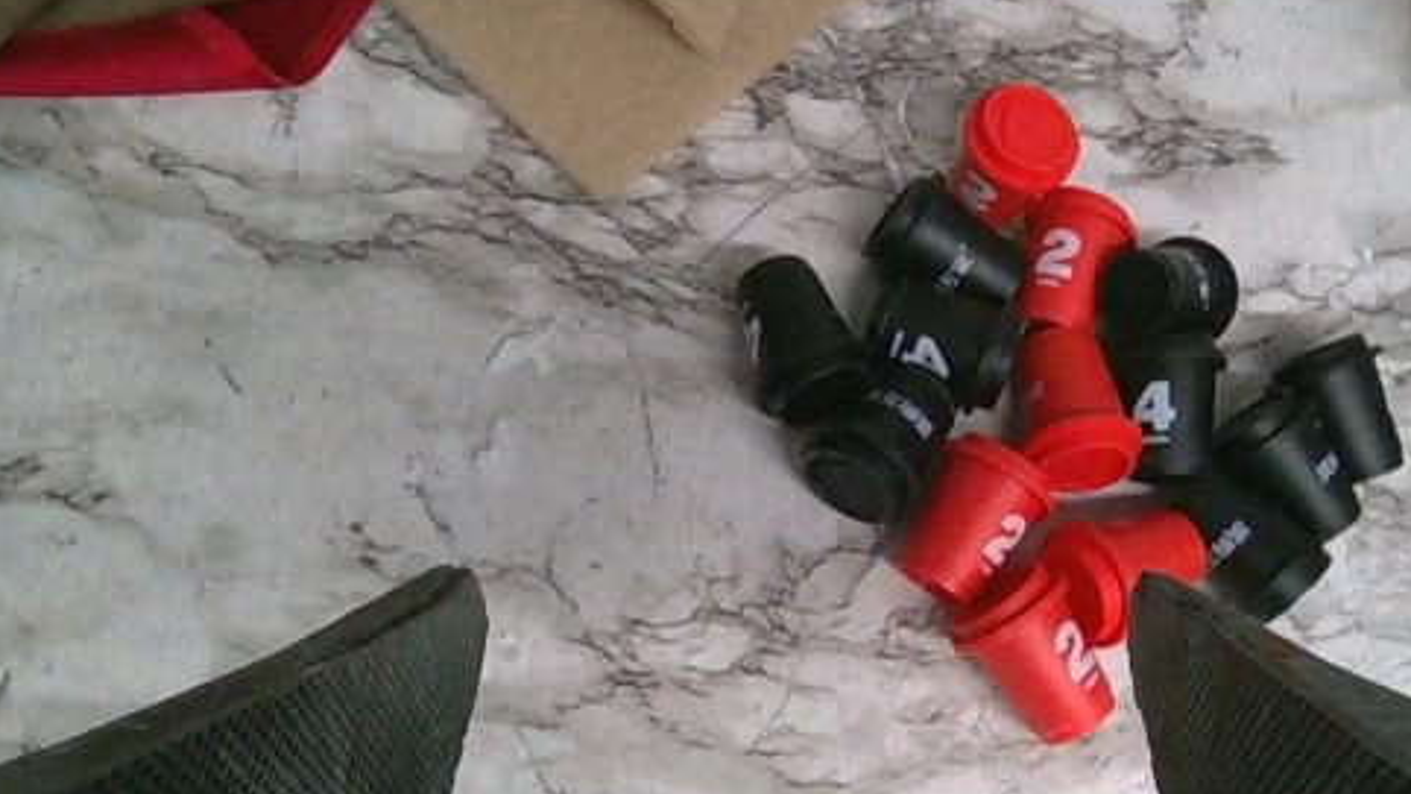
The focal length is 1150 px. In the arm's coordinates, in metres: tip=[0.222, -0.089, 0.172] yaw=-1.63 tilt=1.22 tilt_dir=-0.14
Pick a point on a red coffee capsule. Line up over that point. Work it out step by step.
Red coffee capsule: pixel (993, 496)
Spot straight below the gripper: (662, 726)
Offset right in the picture ≈ 0.086 m
Offset up in the picture ≈ 0.060 m
Picture right, in the arm's axes = (cos(yaw), sin(yaw)) = (cos(-1.63), sin(-1.63)) = (-0.059, -0.998)
Picture up, in the arm's axes = (-sin(yaw), cos(yaw)) = (0.998, -0.059)
Move = offset right × picture right + offset up × picture up = 0.086 × (-0.059, -0.998) + 0.060 × (0.998, -0.059) = (0.055, -0.089) m
Target = tip + move = (0.222, -0.089) + (0.055, -0.089) = (0.277, -0.178) m
Length of the move = √(0.055² + (-0.089)²) = 0.105 m
Lined up before the move (within 0.02 m)? 0.105 ≥ 0.02, so no
